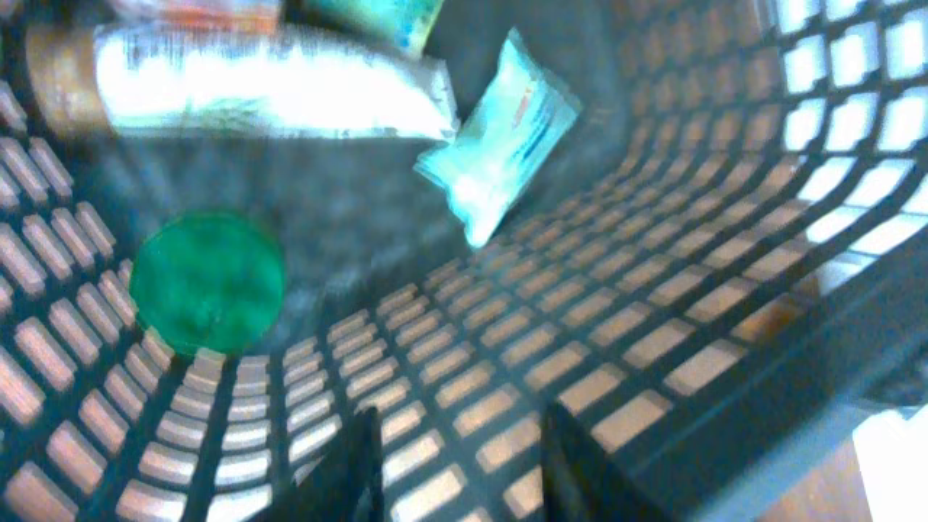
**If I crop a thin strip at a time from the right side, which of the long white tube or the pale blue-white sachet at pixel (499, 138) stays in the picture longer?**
The long white tube.

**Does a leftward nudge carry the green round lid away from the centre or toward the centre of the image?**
Away from the centre.

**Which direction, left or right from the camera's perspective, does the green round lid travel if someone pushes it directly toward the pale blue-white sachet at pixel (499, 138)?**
Right.

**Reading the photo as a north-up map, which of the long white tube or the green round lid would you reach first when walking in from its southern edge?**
The green round lid.

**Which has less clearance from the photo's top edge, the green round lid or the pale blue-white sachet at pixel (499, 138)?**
The pale blue-white sachet.

